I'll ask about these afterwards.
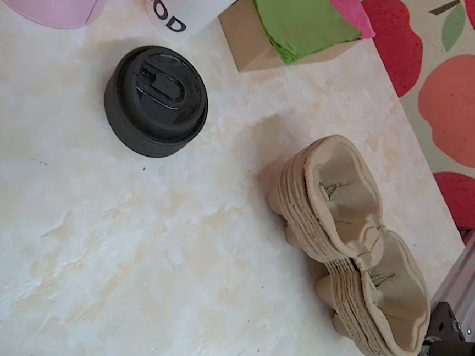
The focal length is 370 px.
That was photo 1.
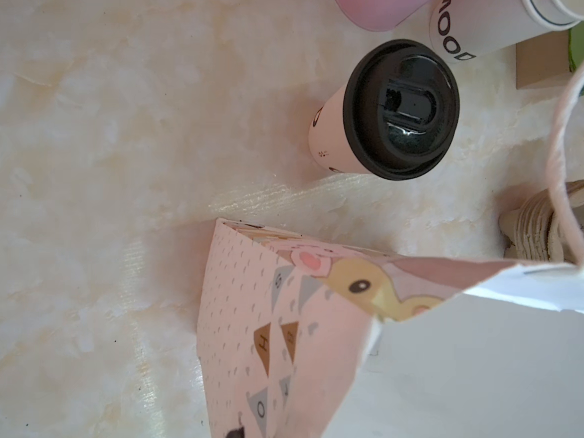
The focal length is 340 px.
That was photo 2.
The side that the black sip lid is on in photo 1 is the left.
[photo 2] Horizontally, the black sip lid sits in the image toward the right.
